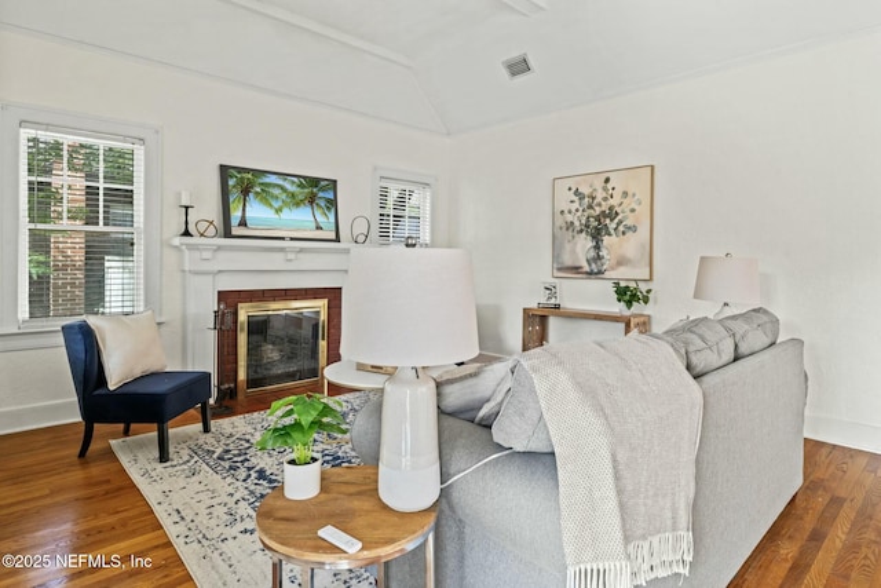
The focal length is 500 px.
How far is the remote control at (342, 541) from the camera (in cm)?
116.0
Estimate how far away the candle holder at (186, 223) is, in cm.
407.8
